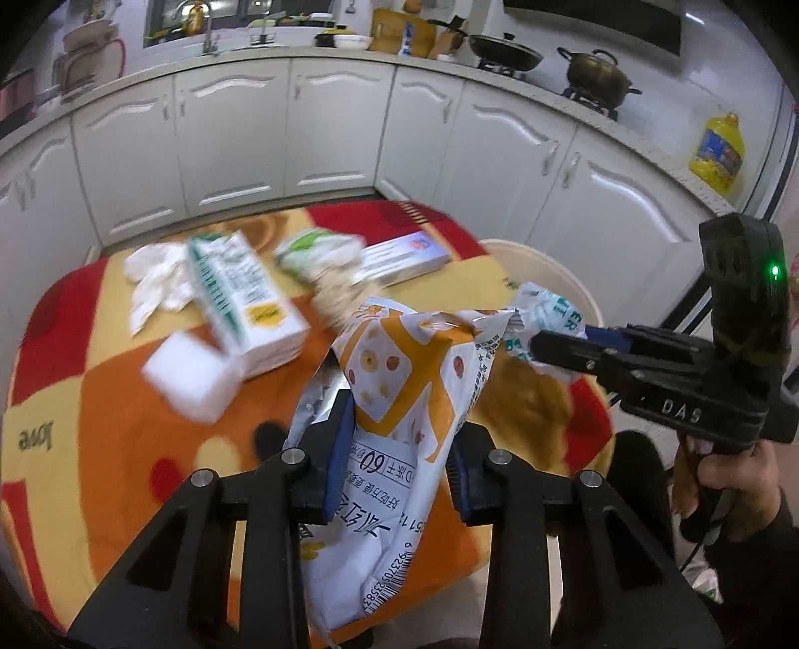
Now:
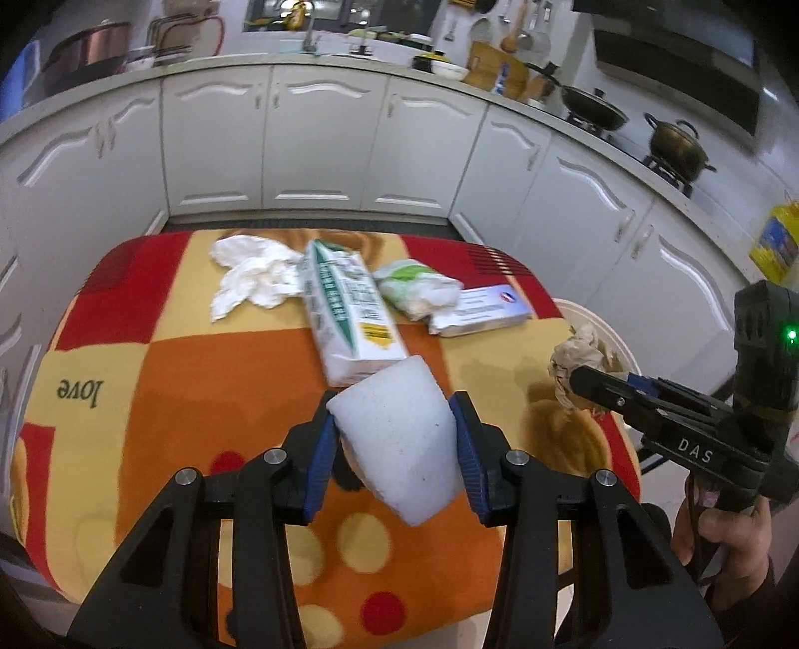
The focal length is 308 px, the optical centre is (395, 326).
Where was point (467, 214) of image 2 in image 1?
[392, 178]
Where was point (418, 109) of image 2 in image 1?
[325, 85]
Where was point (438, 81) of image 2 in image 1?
[341, 53]
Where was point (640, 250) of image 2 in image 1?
[571, 178]
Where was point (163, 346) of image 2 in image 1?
[95, 373]
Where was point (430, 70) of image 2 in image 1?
[333, 45]
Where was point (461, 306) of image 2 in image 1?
[368, 262]
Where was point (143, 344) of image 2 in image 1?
[79, 376]
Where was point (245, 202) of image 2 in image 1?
[172, 216]
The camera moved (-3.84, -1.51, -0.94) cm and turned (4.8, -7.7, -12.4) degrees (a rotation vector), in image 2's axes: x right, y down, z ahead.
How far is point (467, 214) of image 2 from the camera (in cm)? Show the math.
Same point in image 1: (392, 178)
Lens distortion: too large to triangulate
Depth ~ 137.5 cm
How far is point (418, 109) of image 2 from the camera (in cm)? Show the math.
Same point in image 1: (325, 85)
Lens distortion: too large to triangulate
Depth ~ 105.3 cm
